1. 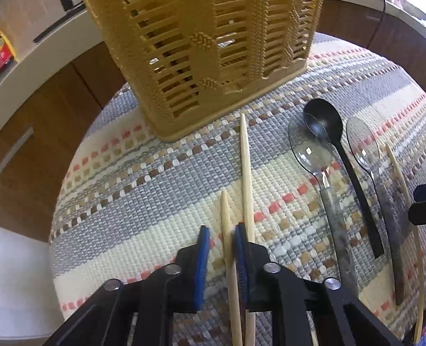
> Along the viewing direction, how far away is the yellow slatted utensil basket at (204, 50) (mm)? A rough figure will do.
104
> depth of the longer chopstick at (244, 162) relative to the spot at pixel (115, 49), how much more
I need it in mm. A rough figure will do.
61
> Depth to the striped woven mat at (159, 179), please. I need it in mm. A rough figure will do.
142
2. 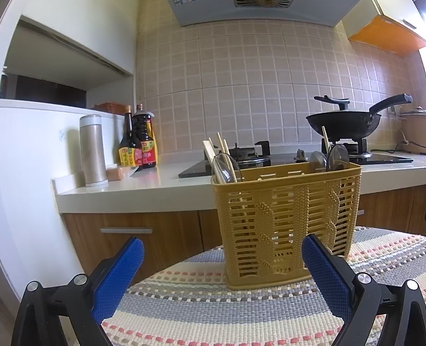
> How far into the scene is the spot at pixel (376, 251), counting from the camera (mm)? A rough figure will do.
219
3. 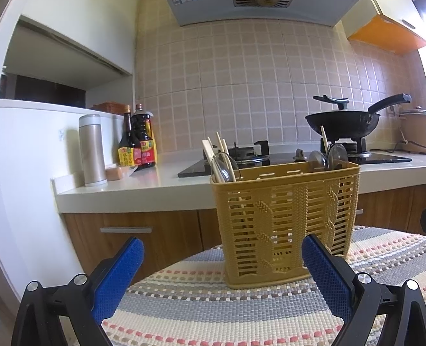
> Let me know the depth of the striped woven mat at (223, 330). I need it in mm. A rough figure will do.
161
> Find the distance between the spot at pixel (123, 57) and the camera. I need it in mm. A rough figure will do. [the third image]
798
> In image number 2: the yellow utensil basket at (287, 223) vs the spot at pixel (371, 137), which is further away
spot at pixel (371, 137)
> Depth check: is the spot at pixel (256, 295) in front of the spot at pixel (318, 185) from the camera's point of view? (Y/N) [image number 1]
Y.
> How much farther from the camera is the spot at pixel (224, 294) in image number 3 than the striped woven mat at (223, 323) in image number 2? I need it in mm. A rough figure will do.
48
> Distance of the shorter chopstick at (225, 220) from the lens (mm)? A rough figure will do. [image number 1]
122
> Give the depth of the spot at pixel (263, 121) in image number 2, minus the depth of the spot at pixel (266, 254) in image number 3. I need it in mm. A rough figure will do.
694
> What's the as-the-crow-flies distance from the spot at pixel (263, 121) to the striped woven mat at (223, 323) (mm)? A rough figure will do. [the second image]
877
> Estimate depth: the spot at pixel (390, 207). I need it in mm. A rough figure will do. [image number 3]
351
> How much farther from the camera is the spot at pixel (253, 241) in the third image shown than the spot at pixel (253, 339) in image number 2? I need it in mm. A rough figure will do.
70
